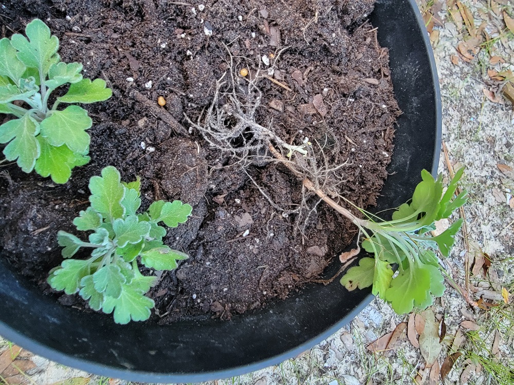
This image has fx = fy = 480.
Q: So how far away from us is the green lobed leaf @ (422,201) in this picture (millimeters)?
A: 237
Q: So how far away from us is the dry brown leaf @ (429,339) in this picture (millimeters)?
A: 322
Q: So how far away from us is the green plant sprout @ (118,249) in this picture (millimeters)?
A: 214
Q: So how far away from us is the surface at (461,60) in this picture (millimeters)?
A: 353
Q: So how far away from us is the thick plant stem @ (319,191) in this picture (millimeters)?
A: 262
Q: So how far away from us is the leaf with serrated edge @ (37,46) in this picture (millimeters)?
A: 210
